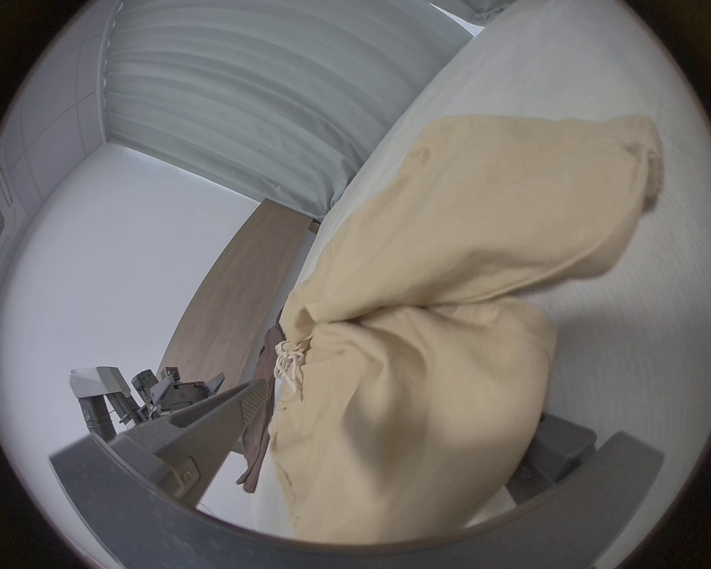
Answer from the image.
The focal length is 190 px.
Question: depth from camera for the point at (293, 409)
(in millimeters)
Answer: I'd estimate 247 mm.

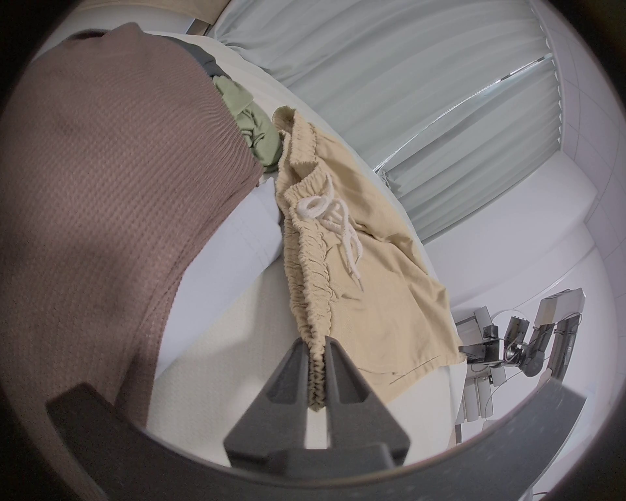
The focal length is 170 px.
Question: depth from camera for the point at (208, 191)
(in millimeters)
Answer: I'd estimate 64 mm.

